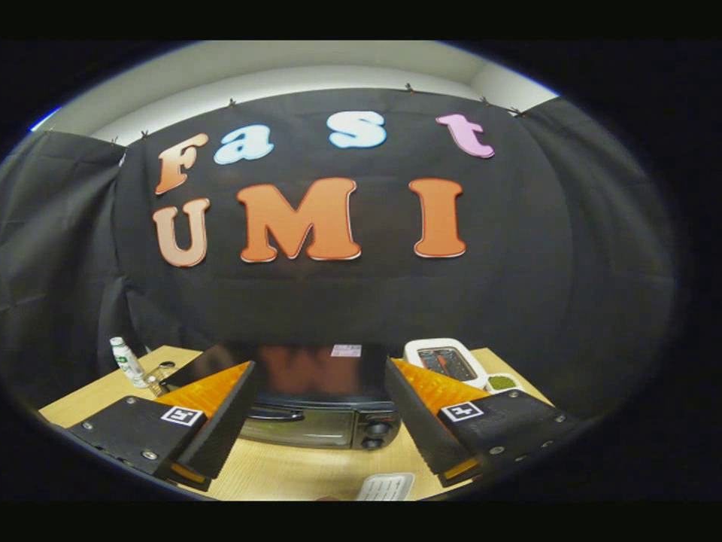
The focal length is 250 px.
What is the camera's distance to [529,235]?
0.738 meters

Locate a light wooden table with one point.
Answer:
(292, 470)

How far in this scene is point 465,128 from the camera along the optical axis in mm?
692

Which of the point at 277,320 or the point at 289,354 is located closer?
the point at 289,354

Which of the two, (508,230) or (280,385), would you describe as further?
(508,230)

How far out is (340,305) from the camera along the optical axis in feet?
2.496

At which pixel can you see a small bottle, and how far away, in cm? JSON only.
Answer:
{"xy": [126, 362], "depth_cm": 37.0}

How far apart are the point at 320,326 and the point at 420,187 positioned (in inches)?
23.33

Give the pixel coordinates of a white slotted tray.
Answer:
(386, 486)

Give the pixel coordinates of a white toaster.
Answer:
(446, 362)

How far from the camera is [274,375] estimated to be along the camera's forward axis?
1.189 ft

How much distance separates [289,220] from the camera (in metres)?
0.724

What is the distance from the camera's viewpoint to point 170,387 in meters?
0.265

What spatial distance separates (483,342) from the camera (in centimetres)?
76.9

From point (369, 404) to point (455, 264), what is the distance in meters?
0.581

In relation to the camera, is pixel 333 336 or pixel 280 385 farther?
pixel 333 336

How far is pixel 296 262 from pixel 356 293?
0.216m

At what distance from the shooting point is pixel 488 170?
0.711 m

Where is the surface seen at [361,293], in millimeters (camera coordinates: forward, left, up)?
(754, -2, -80)

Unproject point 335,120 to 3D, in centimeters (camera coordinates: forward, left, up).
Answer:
(68.3, 5.9, 58.2)

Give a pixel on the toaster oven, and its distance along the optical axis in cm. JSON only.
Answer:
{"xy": [314, 410], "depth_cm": 27.5}

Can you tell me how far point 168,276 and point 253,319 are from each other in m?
0.450
